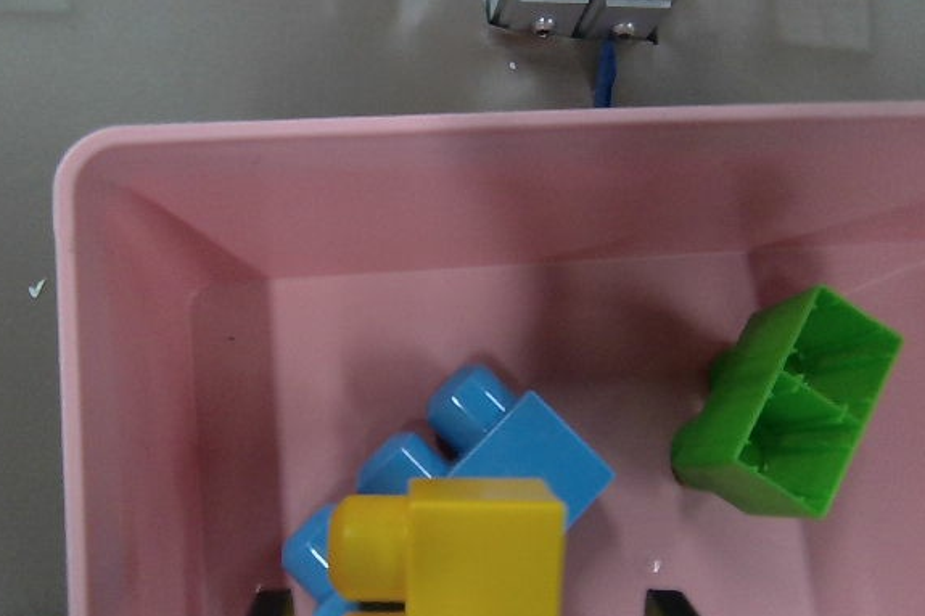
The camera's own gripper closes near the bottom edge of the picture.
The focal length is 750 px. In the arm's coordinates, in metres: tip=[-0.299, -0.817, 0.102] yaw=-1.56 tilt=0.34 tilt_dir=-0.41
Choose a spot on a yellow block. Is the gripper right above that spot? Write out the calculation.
Yellow block: pixel (467, 549)
Going straight down, the gripper lands at: (477, 614)
Gap right in the image ≈ -0.006 m
Gap up in the image ≈ 0.015 m
Image right, in the arm's axes = (cos(yaw), sin(yaw)) = (cos(-1.56), sin(-1.56)) = (0.011, -1.000)
Image up, in the arm's axes = (-sin(yaw), cos(yaw)) = (1.000, 0.011)
Move = gap right × image right + gap up × image up = -0.006 × (0.011, -1.000) + 0.015 × (1.000, 0.011) = (0.015, 0.006) m
Target = tip + move = (-0.299, -0.817) + (0.015, 0.006) = (-0.284, -0.811) m
Distance to move = √(0.015² + 0.006²) = 0.016 m
Lined up (within 0.02 m)? 0.016 < 0.02, so yes
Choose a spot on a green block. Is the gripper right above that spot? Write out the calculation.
Green block: pixel (771, 444)
Going straight down, the gripper lands at: (477, 614)
Gap right in the image ≈ 0.113 m
Gap up in the image ≈ 0.039 m
Image right, in the arm's axes = (cos(yaw), sin(yaw)) = (cos(-1.56), sin(-1.56)) = (0.011, -1.000)
Image up, in the arm's axes = (-sin(yaw), cos(yaw)) = (1.000, 0.011)
Move = gap right × image right + gap up × image up = 0.113 × (0.011, -1.000) + 0.039 × (1.000, 0.011) = (0.040, -0.113) m
Target = tip + move = (-0.299, -0.817) + (0.040, -0.113) = (-0.259, -0.930) m
Distance to move = √(0.040² + (-0.113)²) = 0.120 m
Lined up (within 0.02 m)? 0.120 ≥ 0.02, so no
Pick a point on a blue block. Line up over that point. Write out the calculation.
Blue block: pixel (499, 433)
Going straight down, the gripper lands at: (477, 614)
Gap right in the image ≈ 0.021 m
Gap up in the image ≈ 0.044 m
Image right, in the arm's axes = (cos(yaw), sin(yaw)) = (cos(-1.56), sin(-1.56)) = (0.011, -1.000)
Image up, in the arm's axes = (-sin(yaw), cos(yaw)) = (1.000, 0.011)
Move = gap right × image right + gap up × image up = 0.021 × (0.011, -1.000) + 0.044 × (1.000, 0.011) = (0.044, -0.021) m
Target = tip + move = (-0.299, -0.817) + (0.044, -0.021) = (-0.255, -0.838) m
Distance to move = √(0.044² + (-0.021)²) = 0.049 m
Lined up already (within 0.02 m)? 0.049 ≥ 0.02, so no
